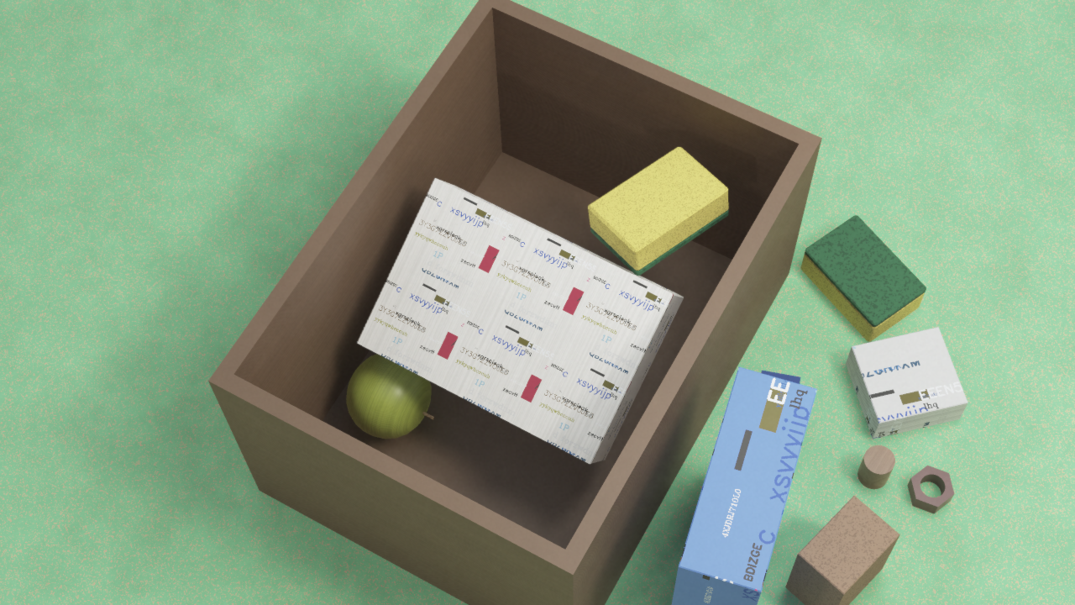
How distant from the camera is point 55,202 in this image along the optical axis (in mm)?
1528

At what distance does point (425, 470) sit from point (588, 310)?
0.713ft

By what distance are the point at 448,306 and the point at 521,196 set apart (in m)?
0.231

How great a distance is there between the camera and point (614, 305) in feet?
4.219

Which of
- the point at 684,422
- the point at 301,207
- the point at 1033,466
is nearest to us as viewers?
the point at 684,422

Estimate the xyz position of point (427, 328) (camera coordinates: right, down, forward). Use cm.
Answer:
(-8.7, 2.1, 132.1)

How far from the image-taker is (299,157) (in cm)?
154.5

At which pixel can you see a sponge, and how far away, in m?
(862, 278), 1.436 m

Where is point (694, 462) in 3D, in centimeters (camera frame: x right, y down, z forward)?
(13.2, 13.5, 139.8)

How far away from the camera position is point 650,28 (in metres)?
1.606

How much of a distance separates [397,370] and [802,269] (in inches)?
14.87

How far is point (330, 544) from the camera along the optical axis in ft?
4.498

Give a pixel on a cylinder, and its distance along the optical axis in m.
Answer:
[876, 466], 1.357 m

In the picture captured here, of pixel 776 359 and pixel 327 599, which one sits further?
pixel 776 359

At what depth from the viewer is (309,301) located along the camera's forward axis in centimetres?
127.1

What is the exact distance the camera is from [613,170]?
4.801 feet

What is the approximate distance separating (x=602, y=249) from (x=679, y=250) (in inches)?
2.72

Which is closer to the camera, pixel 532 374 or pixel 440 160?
pixel 532 374

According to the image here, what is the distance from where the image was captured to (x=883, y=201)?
151.2cm
